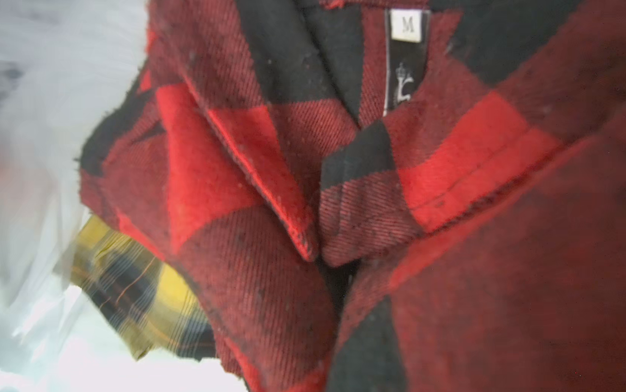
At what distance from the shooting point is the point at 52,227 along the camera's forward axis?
0.353 meters

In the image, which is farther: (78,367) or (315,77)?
(78,367)

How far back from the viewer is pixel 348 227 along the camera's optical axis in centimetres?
6.9

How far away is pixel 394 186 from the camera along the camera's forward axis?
0.229 feet

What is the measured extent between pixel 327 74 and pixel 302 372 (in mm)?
89

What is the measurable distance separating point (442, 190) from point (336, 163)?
0.092 feet

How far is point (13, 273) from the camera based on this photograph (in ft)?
1.118

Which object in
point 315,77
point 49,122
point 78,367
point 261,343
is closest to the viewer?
point 261,343

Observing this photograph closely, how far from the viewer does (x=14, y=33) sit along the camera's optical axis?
507 mm

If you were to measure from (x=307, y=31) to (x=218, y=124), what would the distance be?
0.051 metres

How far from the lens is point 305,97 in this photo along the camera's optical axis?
87 millimetres

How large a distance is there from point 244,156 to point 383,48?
0.215 feet

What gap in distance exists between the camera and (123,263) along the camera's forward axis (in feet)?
0.917

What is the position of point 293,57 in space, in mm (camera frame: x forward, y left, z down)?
(89, 7, -45)

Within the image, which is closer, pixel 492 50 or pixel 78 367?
pixel 492 50

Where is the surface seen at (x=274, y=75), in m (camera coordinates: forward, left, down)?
(0.085, 0.013, -0.038)

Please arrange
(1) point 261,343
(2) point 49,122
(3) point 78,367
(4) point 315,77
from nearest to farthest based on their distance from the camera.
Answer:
(1) point 261,343 → (4) point 315,77 → (3) point 78,367 → (2) point 49,122

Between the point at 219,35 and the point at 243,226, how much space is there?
2.31 inches

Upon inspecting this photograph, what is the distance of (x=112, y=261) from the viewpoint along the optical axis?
0.282m

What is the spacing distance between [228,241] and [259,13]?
71 millimetres

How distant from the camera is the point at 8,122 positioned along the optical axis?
1.445 ft

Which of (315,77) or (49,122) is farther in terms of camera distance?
(49,122)

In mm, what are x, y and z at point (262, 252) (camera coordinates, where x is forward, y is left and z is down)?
(66, 13, 14)
